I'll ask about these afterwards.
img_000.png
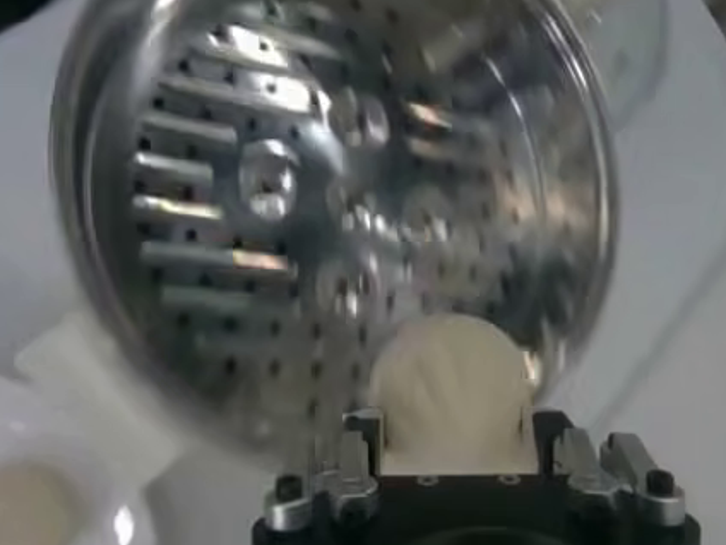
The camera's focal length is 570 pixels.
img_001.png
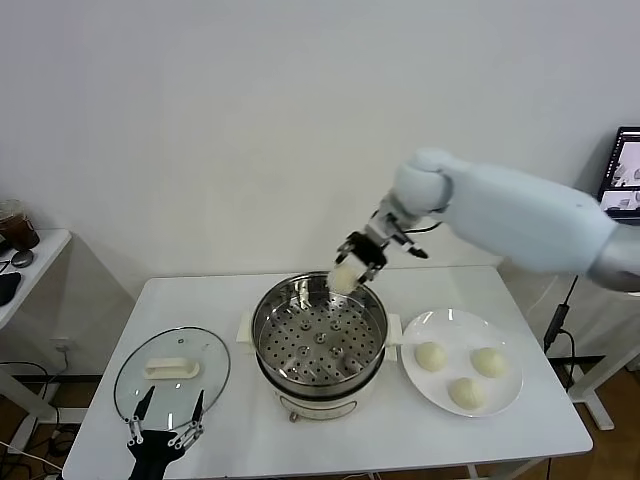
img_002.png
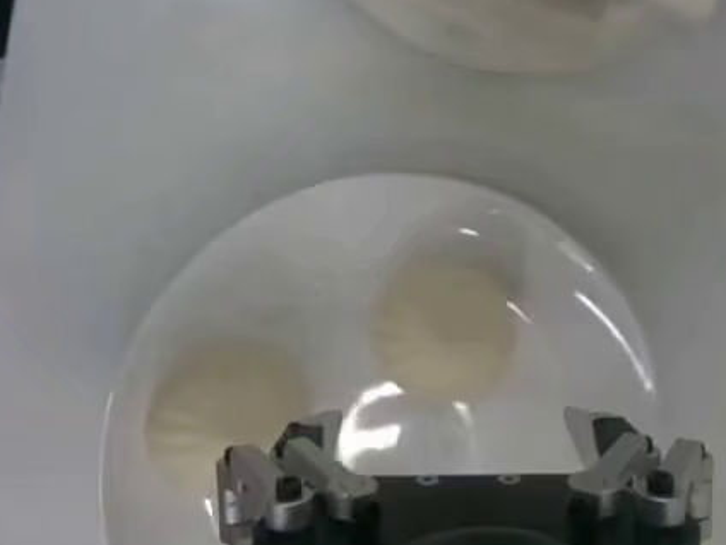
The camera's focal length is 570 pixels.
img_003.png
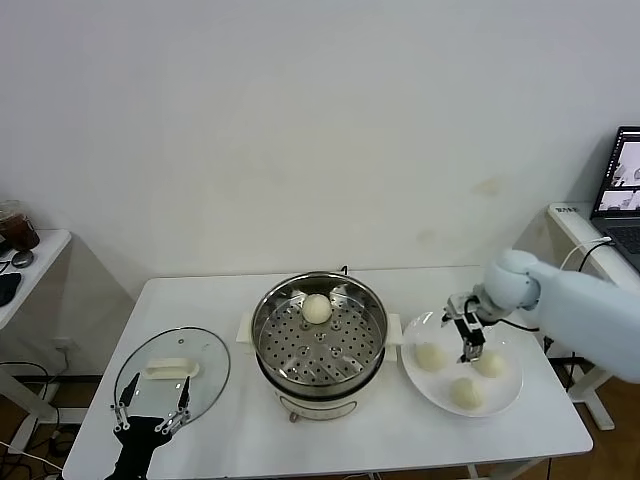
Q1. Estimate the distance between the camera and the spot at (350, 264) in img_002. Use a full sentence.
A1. The depth of the spot at (350, 264) in img_002 is 32.5 cm.

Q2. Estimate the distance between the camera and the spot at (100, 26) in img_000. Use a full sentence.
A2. The range from the camera to the spot at (100, 26) in img_000 is 29.0 cm.

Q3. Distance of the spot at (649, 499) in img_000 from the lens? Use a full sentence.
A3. The camera sees the spot at (649, 499) in img_000 at a depth of 13.6 cm.

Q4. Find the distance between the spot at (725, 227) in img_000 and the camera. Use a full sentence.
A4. Relative to the camera, the spot at (725, 227) in img_000 sits at a depth of 65.8 cm.

